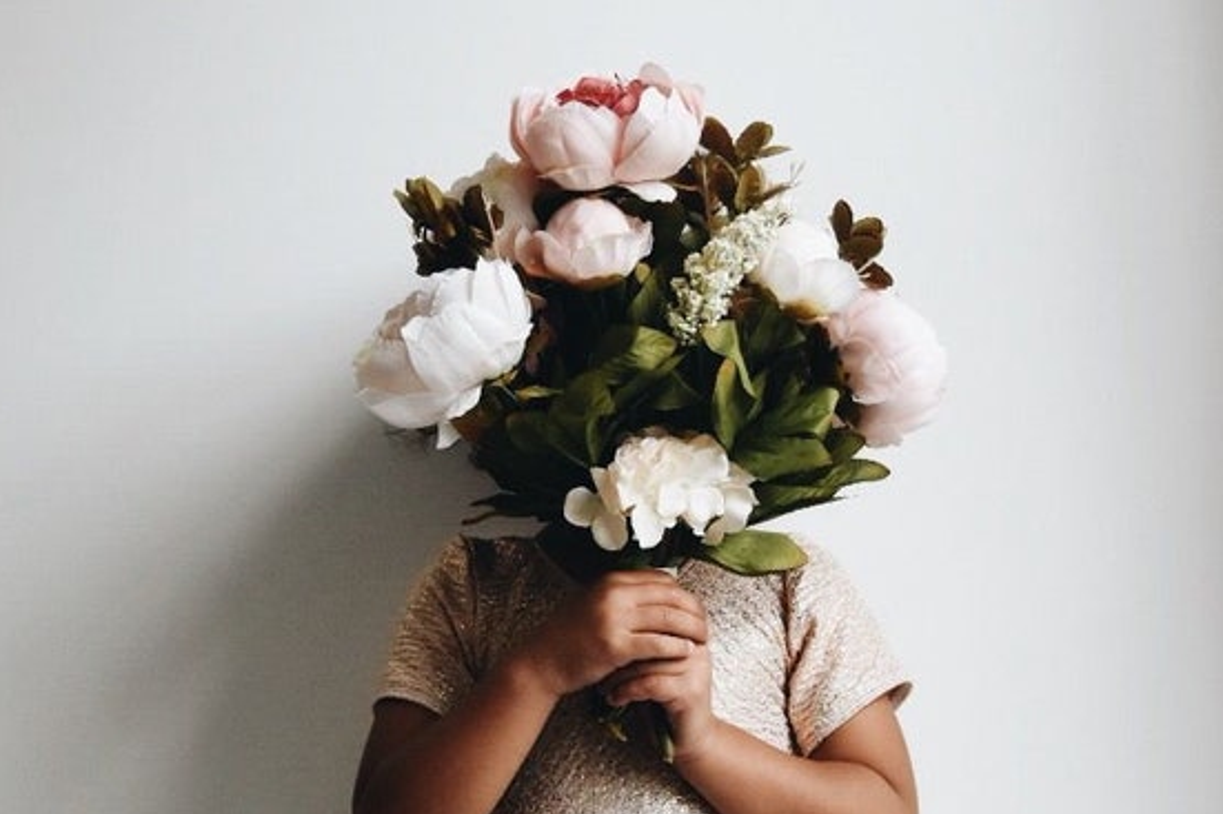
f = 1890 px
> Where along the depth axis is the flower bouquet at (649, 333), counting from the camera? Roughly is fine.
94 centimeters
> Where along the depth axis is the spot at (693, 304), counting from the camera? Roughly is fine.
94 centimeters
> Where along the depth axis is the short sleeve at (833, 653), counting from the camera? Roughly is fine.
108 centimeters
> Where along the depth axis is the spot at (234, 322), counting from the camera? Roughly is fine.
127 centimeters
> Where along the depth axis is the spot at (1095, 389), counting from the camera? Roughly is fine.
124 centimeters
> Where along the depth axis is the spot at (682, 185), counting from the camera? Roughly is fine.
99 centimeters
> How far are the spot at (1095, 389) and the short sleeve at (833, 653) from each other? Roughly is fine.
29 centimeters
